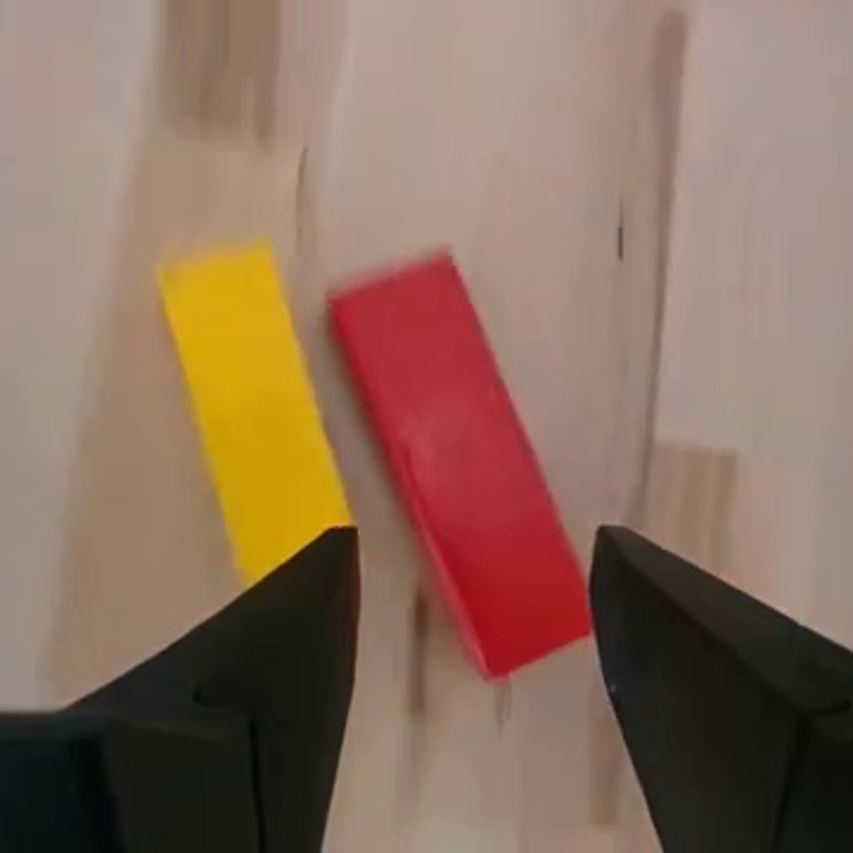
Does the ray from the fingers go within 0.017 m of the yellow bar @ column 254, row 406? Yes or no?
No

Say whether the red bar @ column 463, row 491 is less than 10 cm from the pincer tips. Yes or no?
Yes

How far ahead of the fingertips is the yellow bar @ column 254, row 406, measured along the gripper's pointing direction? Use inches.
2.1 in

